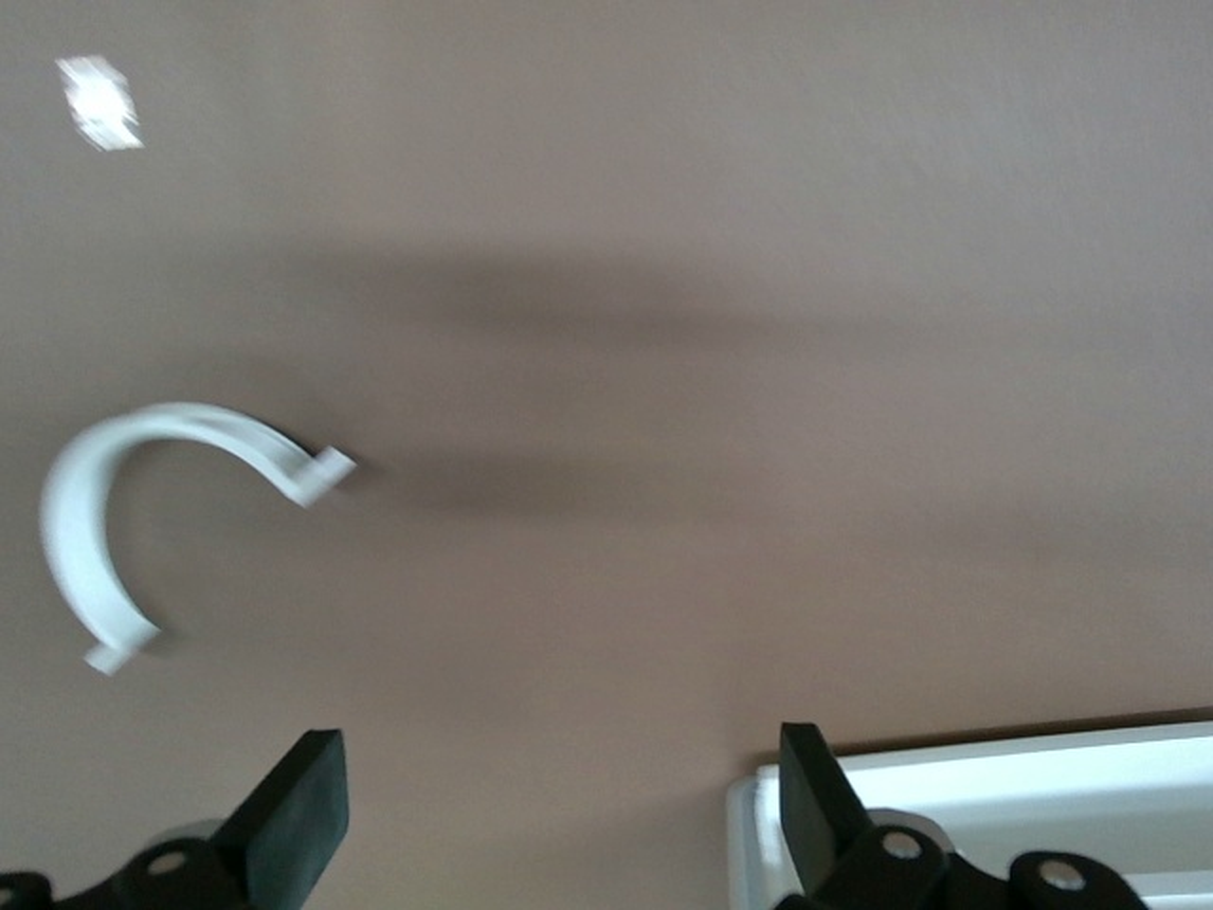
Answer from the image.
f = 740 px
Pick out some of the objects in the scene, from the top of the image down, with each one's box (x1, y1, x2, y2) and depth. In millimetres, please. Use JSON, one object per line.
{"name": "white curved plastic part", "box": [42, 404, 354, 675], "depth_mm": 399}
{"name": "white tray", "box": [728, 722, 1213, 910], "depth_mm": 372}

